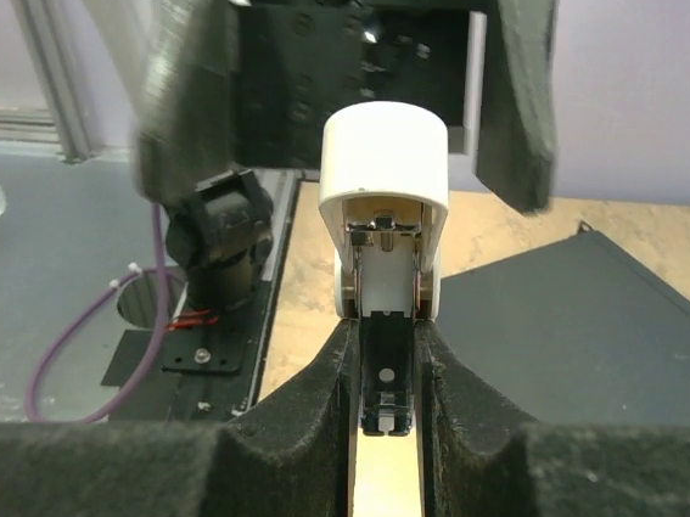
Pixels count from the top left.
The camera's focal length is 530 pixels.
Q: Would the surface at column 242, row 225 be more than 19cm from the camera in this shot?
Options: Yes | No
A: Yes
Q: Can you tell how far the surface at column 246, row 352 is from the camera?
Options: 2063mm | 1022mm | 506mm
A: 506mm
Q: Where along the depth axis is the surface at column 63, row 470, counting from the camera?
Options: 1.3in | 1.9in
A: 1.3in
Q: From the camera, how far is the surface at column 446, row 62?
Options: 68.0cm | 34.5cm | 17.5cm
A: 17.5cm
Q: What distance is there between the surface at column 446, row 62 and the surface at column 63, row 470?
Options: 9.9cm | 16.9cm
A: 16.9cm
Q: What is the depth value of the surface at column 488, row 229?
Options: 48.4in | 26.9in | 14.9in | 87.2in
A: 26.9in
